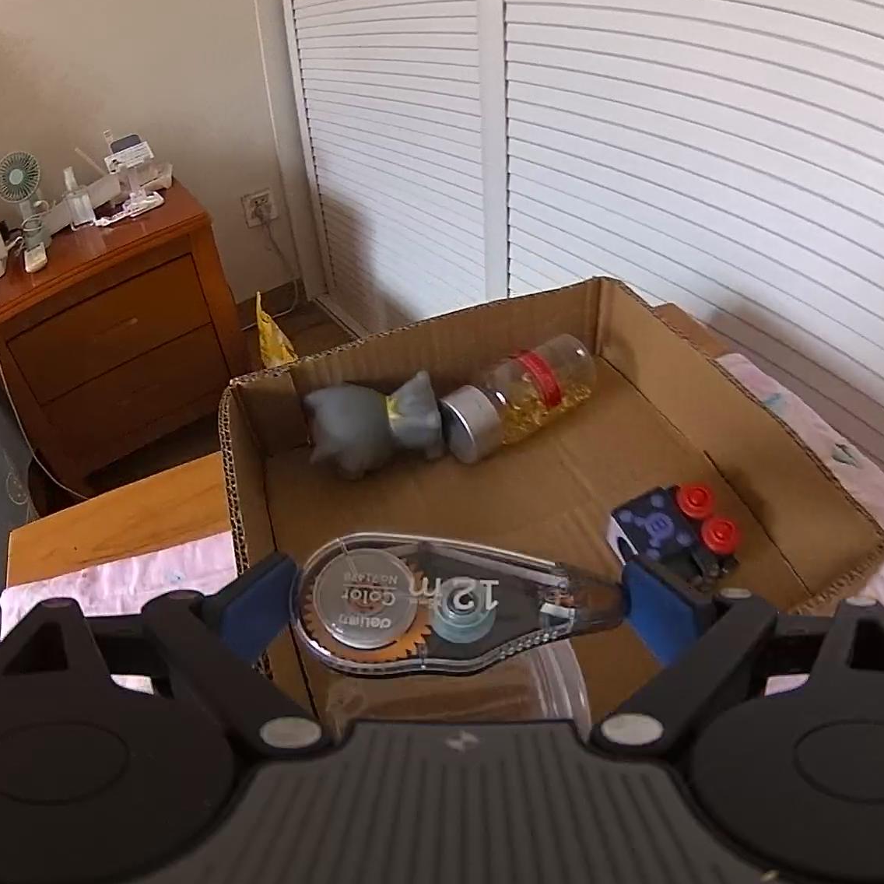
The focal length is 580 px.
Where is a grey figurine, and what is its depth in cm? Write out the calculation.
Position in the image: (357, 423)
Opposite edges: (313, 438), (439, 415)
Apparent span = sqrt((439 - 313)^2 + (438 - 415)^2) = 128 px
Real span: about 6.8 cm
Distance = focal length * real span / apparent span = 580 * 6.8 / 128 = 30.8 cm
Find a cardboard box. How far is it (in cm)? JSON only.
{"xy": [668, 416], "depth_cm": 34.3}
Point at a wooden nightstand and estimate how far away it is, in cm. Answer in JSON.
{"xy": [119, 342], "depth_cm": 90.0}
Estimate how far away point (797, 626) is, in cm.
8.4
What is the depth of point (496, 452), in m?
0.34
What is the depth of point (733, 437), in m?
0.29
